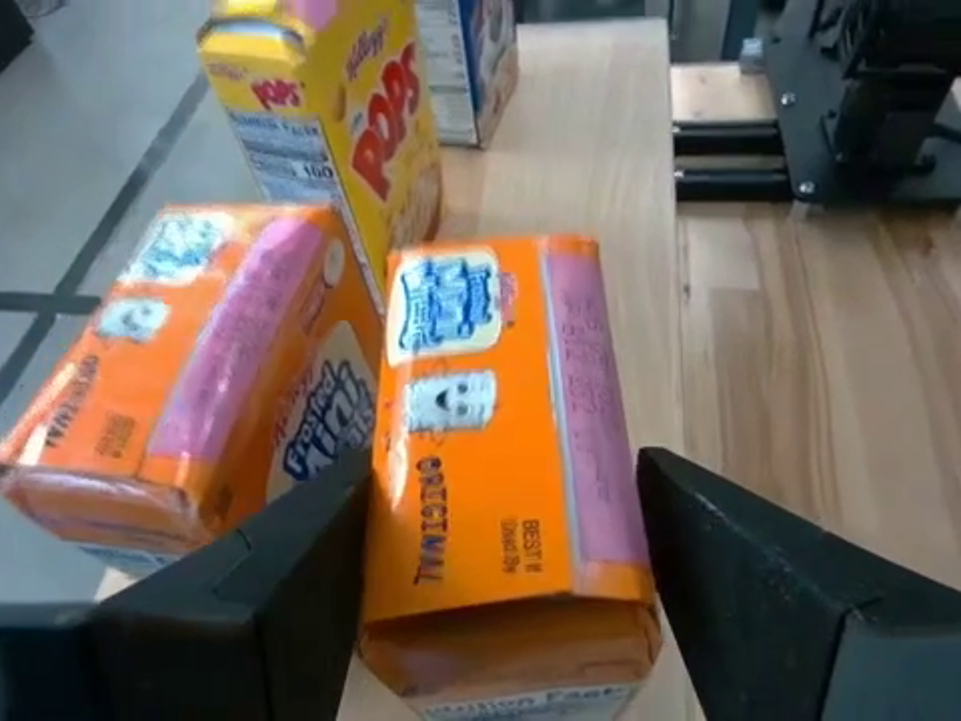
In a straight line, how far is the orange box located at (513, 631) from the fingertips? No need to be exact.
3 centimeters
